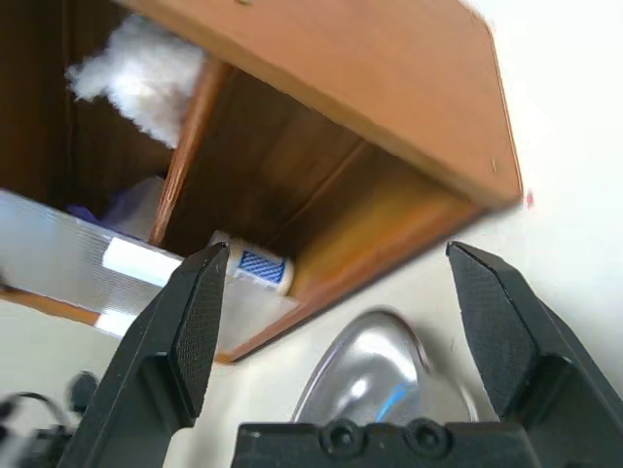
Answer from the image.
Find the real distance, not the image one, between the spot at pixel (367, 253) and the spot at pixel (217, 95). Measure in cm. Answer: 15.9cm
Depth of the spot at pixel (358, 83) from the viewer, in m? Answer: 0.185m
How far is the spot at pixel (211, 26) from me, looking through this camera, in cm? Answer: 15.2cm
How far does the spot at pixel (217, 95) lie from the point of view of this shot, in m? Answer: 0.197m
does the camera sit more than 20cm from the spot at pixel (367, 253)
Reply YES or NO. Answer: YES
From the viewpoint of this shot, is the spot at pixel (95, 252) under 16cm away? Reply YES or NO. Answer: NO
